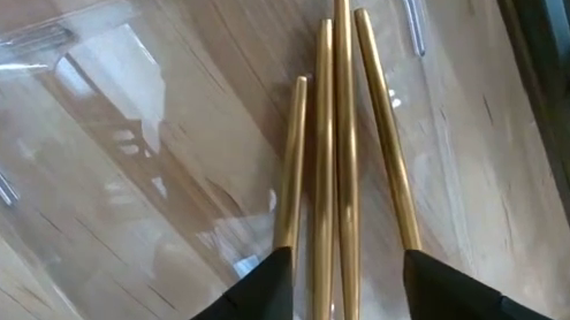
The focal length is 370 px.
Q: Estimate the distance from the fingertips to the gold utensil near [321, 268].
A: 1.3 in
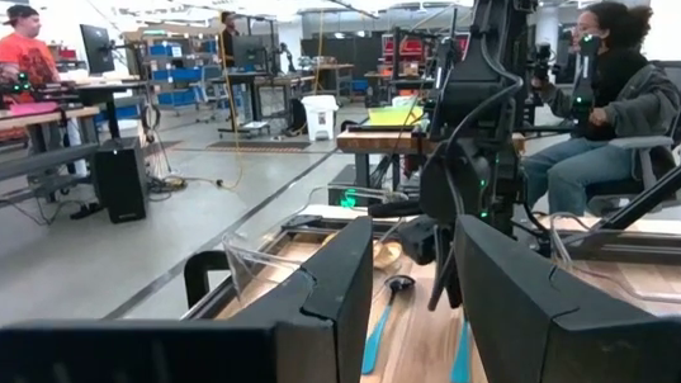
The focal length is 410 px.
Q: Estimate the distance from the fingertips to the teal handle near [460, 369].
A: 15.0 in
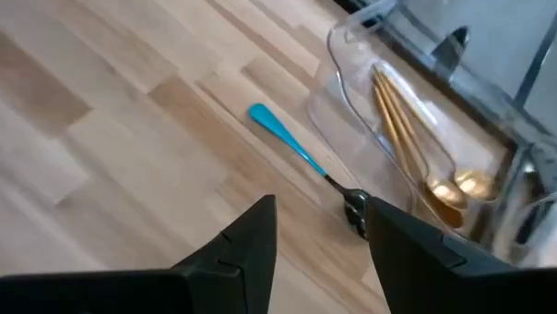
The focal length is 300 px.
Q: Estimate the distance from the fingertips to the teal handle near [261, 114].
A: 9.2 in
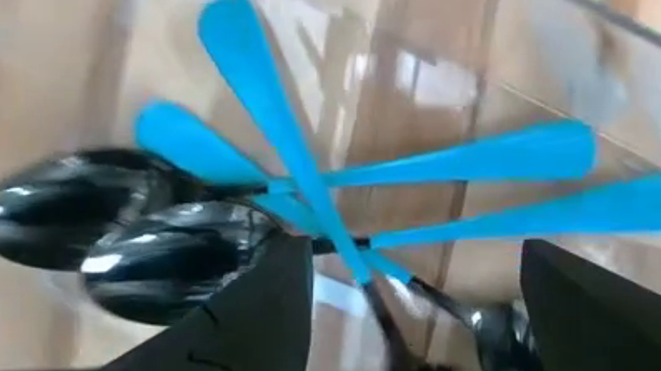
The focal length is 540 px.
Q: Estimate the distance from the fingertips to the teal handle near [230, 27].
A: 4.7 in
